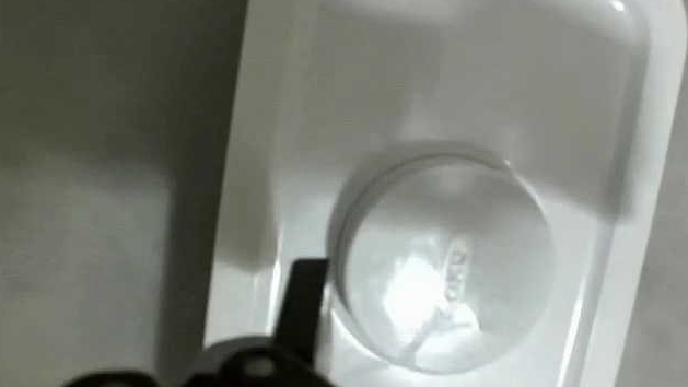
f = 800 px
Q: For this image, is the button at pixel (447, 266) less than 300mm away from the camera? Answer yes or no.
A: Yes
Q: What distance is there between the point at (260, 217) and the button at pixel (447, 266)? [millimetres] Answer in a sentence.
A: The distance from the point at (260, 217) to the button at pixel (447, 266) is 44mm.
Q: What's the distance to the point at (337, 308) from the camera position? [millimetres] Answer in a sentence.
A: The distance from the camera to the point at (337, 308) is 185mm.
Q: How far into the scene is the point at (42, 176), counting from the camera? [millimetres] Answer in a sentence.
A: The camera's distance to the point at (42, 176) comes out to 202mm.
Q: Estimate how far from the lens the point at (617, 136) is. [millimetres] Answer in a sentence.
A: The point at (617, 136) lies at roughly 191mm from the camera.
